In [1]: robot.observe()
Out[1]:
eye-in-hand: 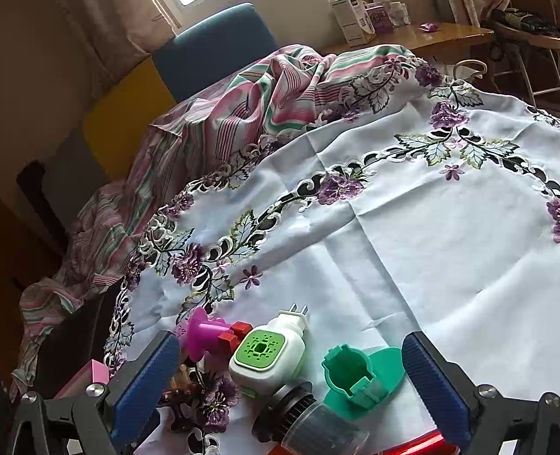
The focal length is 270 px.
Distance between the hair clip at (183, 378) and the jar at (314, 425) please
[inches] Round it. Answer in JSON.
{"result_in": 7}

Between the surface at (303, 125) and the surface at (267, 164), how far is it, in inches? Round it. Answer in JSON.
{"result_in": 4}

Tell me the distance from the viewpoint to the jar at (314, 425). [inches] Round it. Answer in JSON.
{"result_in": 5}

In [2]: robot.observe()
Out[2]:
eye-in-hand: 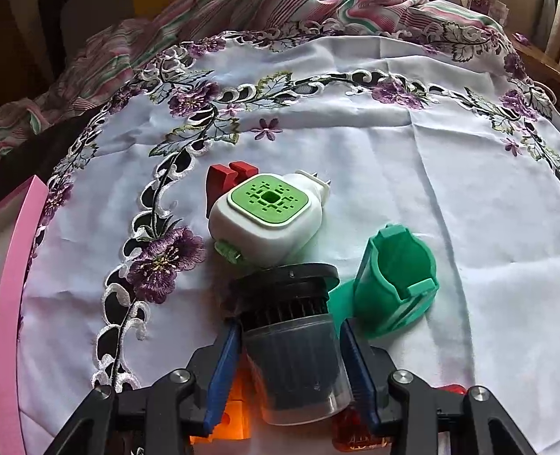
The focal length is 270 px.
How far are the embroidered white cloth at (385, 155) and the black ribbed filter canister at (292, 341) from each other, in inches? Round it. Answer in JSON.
{"result_in": 7}

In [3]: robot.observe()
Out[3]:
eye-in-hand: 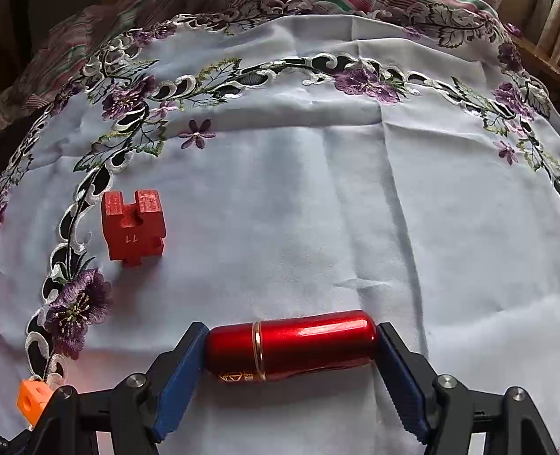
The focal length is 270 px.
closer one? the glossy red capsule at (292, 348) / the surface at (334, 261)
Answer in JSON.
{"result": "glossy red capsule at (292, 348)"}

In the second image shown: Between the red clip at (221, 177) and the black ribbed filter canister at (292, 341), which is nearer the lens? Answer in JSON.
{"result": "black ribbed filter canister"}

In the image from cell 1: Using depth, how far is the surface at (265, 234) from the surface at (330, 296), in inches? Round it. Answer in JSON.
{"result_in": 5}

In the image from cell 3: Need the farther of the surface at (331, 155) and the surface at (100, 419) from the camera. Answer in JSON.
{"result": "surface at (331, 155)"}

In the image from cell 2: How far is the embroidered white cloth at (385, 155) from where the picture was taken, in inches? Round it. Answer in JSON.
{"result_in": 8}

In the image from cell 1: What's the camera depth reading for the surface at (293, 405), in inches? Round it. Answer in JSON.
{"result_in": 6}

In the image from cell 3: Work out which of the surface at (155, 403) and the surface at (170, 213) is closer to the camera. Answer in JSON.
{"result": "surface at (155, 403)"}

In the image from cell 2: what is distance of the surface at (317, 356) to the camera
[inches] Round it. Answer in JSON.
{"result_in": 4}

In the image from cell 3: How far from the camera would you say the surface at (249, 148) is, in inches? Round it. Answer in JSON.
{"result_in": 7}

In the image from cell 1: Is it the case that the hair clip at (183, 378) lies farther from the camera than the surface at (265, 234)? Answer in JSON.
{"result": false}

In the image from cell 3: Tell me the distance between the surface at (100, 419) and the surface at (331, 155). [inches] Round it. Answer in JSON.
{"result_in": 7}

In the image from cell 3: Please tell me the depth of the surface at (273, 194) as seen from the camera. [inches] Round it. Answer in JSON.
{"result_in": 6}

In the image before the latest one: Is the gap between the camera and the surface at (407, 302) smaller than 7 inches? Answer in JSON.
{"result": true}

